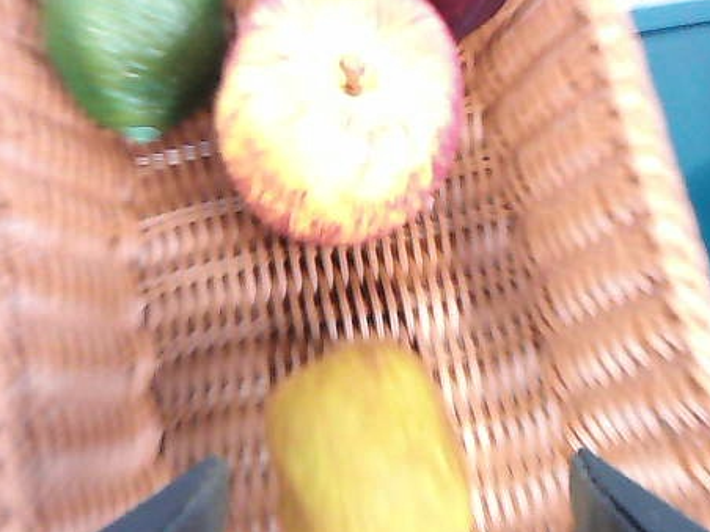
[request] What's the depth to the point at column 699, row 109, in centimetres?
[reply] The point at column 699, row 109 sits about 27.8 centimetres away.
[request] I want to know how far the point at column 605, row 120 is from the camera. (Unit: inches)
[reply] Roughly 8.3 inches from the viewpoint.
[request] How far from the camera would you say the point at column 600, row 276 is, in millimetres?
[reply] Roughly 215 millimetres.
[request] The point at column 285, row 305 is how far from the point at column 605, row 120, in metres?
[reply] 0.117 metres or so.
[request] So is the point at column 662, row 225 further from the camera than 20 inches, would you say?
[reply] no
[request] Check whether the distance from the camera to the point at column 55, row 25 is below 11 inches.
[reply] yes
